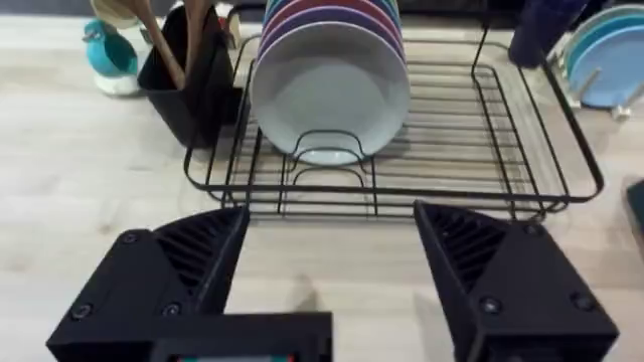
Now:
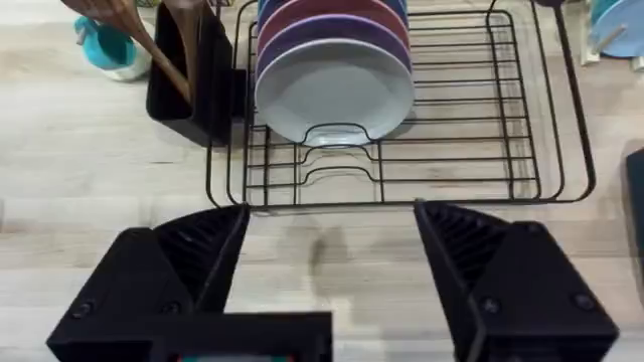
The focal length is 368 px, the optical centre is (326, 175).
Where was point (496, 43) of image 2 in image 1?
[482, 88]
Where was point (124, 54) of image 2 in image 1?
[126, 65]
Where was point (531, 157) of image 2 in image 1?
[529, 179]
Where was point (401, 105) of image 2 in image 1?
[396, 112]
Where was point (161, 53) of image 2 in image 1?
[163, 40]
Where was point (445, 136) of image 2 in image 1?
[439, 158]
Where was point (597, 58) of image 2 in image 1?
[578, 105]
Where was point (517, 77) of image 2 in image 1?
[506, 115]
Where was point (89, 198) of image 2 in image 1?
[48, 199]
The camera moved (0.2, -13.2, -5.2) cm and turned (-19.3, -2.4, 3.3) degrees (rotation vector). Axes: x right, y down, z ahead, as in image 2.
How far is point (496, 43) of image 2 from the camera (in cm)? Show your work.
Match in image 1: (482, 88)
Lens distortion: small
With the camera's turn undone = (482, 88) rotated by (19.3, 2.4, -3.3) degrees = (518, -76)
Shift in y = -76 - 43 = -119 px
Pixels from centre = -76 - 175 = -251 px
Depth = (focal length * move down - pixels from centre * move ahead) / shift = (368 * (-13.2) - (-251) * (-5.2)) / (-119) = (-4857.6 - 1305.2) / (-119) = -6162.8 / (-119) = 51.8 cm
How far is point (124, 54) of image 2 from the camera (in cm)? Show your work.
Match in image 1: (126, 65)
Lens distortion: small
With the camera's turn undone = (126, 65) rotated by (19.3, 2.4, -3.3) degrees = (103, -72)
Shift in y = -72 - 54 = -126 px
Pixels from centre = -72 - 175 = -247 px
Depth = (focal length * move down - pixels from centre * move ahead) / shift = (368 * (-13.2) - (-247) * (-5.2)) / (-126) = (-4857.6 - 1284.4) / (-126) = -6142 / (-126) = 48.7 cm
